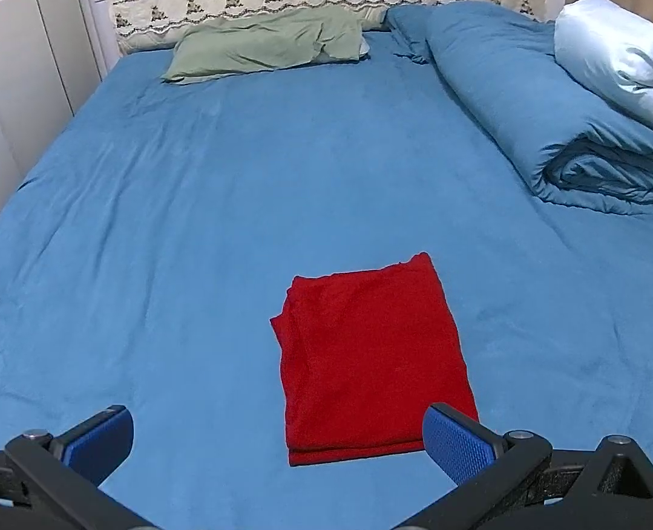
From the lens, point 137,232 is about 75.2 cm away.
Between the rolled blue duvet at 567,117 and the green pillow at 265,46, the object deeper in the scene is the green pillow.
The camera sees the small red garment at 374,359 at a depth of 53.5 cm.
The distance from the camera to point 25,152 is 114.4 cm.
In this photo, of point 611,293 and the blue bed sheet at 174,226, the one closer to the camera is point 611,293.
